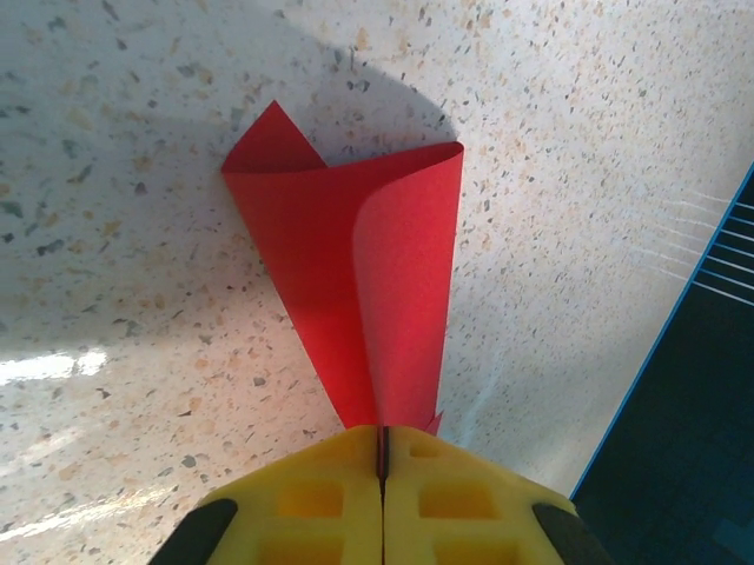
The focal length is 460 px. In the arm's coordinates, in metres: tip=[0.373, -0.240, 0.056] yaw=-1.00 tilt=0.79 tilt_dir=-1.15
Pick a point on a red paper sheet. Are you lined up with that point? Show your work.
Red paper sheet: at (355, 238)
Spot straight below the gripper: (265, 347)
Offset right in the picture ≈ 0.019 m
Offset up in the picture ≈ 0.031 m
Picture right, in the arm's axes = (cos(yaw), sin(yaw)) = (cos(-1.00), sin(-1.00)) = (0.540, -0.841)
Picture up, in the arm's axes = (-sin(yaw), cos(yaw)) = (0.841, 0.540)
Move = offset right * picture right + offset up * picture up = 0.019 * (0.540, -0.841) + 0.031 * (0.841, 0.540) = (0.036, 0.001) m
Goal = tip + move = (0.373, -0.240) + (0.036, 0.001) = (0.409, -0.239) m
Distance to move = sqrt(0.036^2 + 0.001^2) = 0.036 m
Lined up (within 0.02 m)? 0.036 >= 0.02, so no
